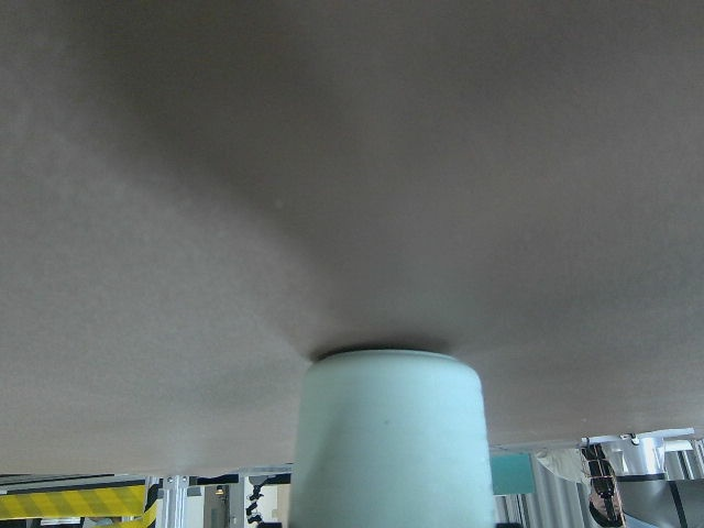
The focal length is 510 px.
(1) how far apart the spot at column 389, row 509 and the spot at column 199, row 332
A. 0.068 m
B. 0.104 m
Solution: A.
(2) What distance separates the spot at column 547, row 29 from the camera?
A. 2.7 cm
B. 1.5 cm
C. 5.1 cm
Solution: C.
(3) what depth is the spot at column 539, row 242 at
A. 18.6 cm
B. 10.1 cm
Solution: B.
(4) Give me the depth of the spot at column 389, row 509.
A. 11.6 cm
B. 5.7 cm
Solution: A.
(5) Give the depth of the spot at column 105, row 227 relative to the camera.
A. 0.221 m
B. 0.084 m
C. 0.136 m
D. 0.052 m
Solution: B.
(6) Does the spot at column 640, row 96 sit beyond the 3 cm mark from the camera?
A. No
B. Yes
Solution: B.
